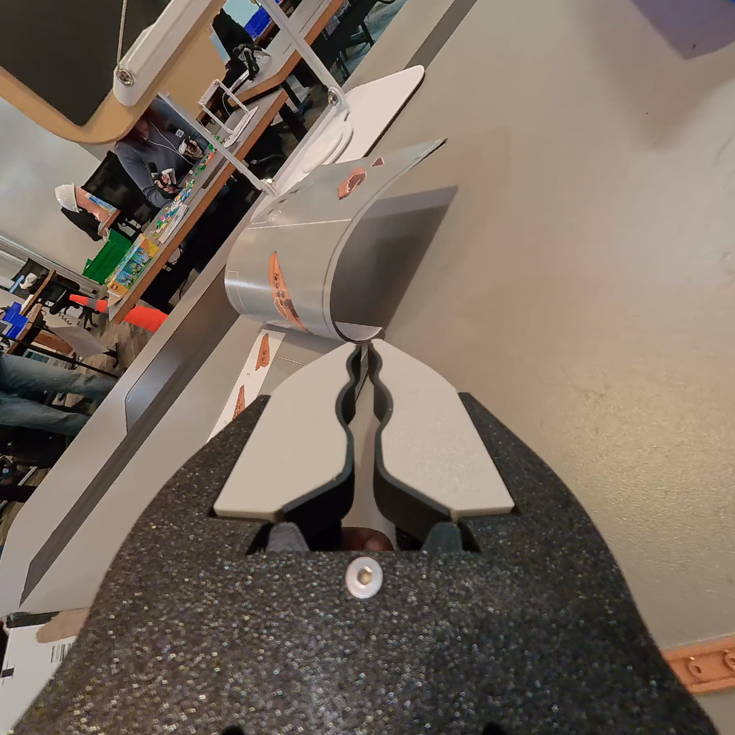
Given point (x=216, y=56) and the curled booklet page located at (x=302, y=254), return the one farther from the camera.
point (x=216, y=56)
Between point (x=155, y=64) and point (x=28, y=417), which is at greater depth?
point (x=28, y=417)
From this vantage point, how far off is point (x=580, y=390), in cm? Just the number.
12.0
